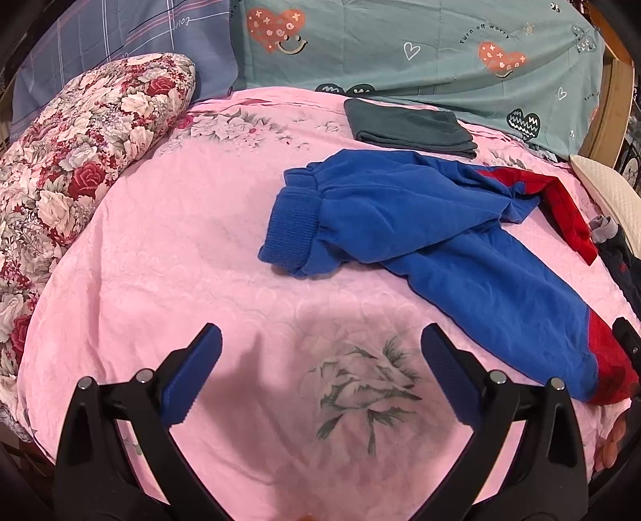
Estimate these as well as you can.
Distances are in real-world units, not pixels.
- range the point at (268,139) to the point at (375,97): 0.32 m
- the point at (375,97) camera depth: 0.50 m
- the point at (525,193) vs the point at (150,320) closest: the point at (150,320)
